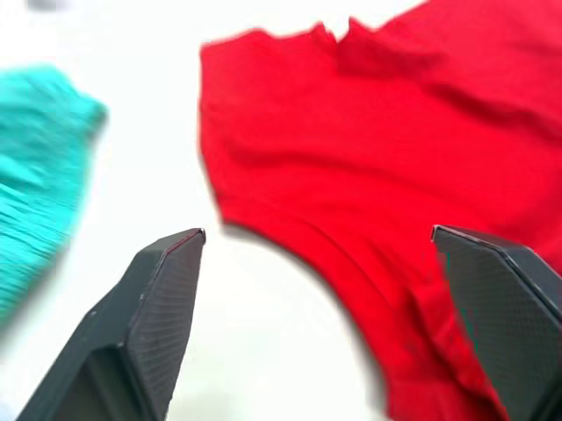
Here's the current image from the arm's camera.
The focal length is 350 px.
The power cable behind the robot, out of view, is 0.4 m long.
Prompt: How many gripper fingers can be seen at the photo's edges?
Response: Two

Prompt: Which of pixel 165,281 and pixel 355,123 is the camera farther from?
Response: Pixel 355,123.

Prompt: Estimate the camera's range to pixel 460,109.
Response: 24.9 cm.

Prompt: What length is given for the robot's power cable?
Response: 0.4 m

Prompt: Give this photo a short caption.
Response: Red and teal cloths on a white surface

Prompt: Find the distance between pixel 467,28 and the camera.
Response: 29.2 cm.

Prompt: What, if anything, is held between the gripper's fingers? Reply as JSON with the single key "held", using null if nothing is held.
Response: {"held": null}

Prompt: Is the distance from the camera to the point seen at 369,175 smaller than the distance from the camera to pixel 489,35?
Response: Yes.

